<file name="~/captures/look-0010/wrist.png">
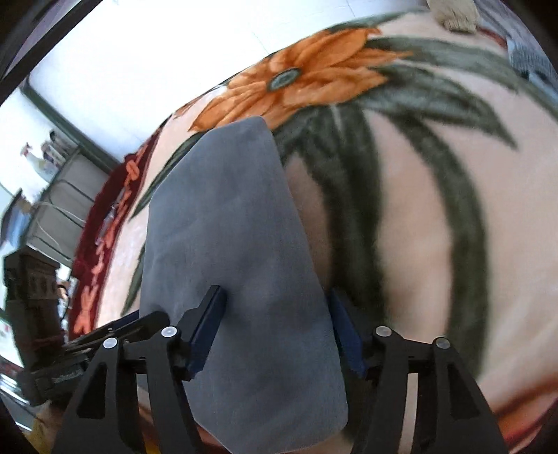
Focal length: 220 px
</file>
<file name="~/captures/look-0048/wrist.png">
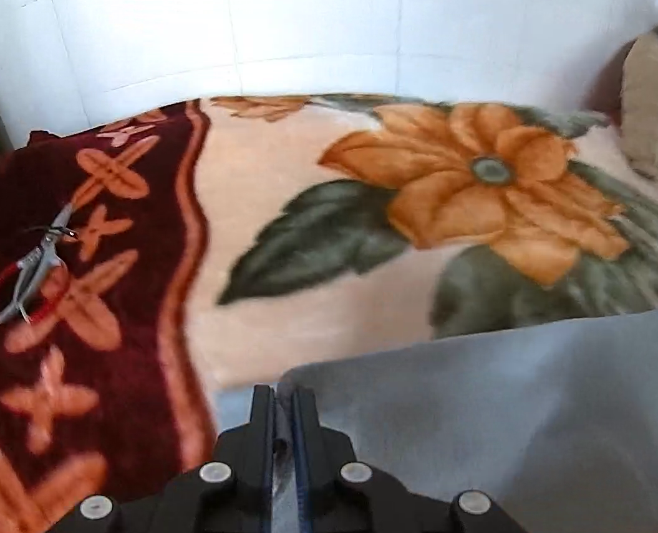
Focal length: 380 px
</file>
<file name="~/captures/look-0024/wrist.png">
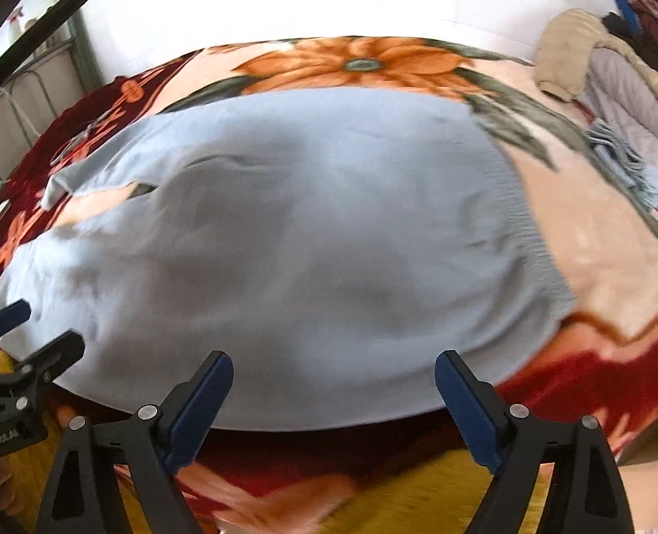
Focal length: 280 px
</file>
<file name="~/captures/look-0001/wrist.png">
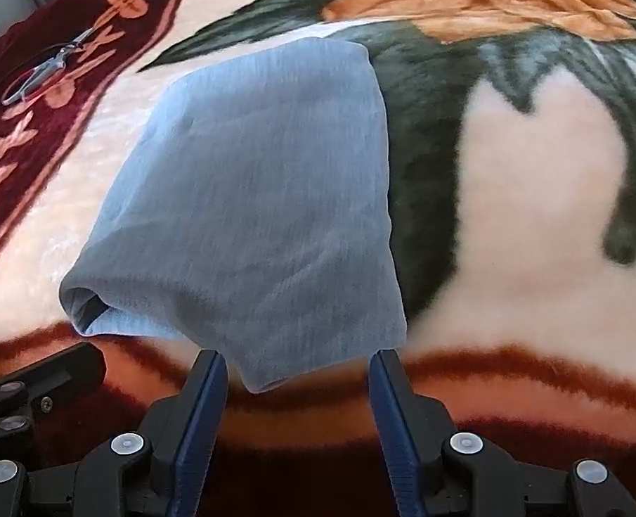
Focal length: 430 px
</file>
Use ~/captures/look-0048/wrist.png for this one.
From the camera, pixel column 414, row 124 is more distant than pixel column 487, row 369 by 38.1cm.
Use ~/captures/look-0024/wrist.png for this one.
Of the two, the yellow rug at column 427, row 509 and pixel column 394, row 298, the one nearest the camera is the yellow rug at column 427, row 509.
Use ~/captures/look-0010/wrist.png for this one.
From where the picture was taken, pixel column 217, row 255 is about 12.7cm away.
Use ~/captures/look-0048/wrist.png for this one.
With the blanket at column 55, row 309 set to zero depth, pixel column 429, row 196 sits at 17.5cm.
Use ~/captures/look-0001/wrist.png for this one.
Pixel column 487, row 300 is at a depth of 19.4cm.
